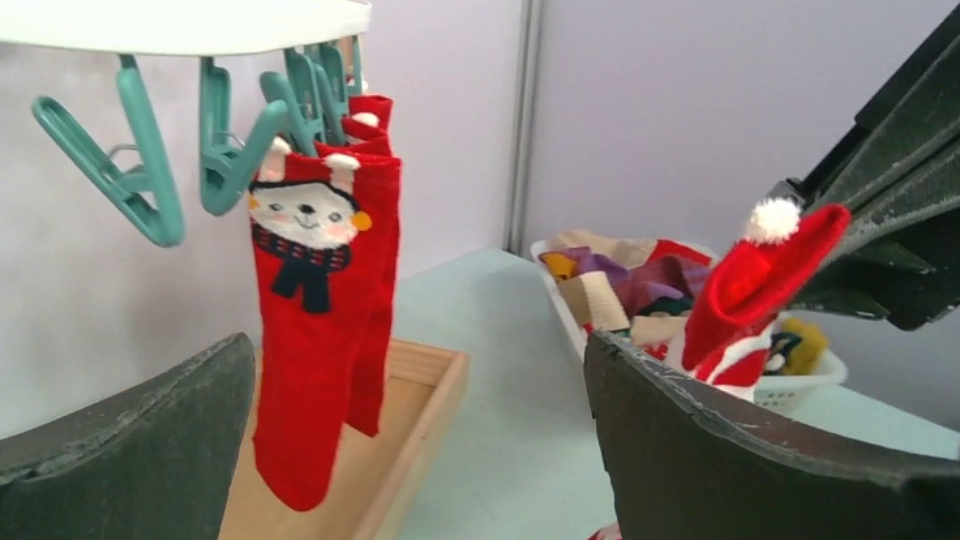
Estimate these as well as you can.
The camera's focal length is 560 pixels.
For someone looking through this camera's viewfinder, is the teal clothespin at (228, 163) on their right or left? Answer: left
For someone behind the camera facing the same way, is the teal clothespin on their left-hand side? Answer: yes
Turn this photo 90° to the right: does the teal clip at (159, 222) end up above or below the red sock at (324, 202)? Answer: above
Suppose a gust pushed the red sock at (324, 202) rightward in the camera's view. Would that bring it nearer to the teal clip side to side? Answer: no
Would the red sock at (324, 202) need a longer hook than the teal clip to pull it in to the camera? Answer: yes
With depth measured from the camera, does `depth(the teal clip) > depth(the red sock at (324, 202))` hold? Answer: no
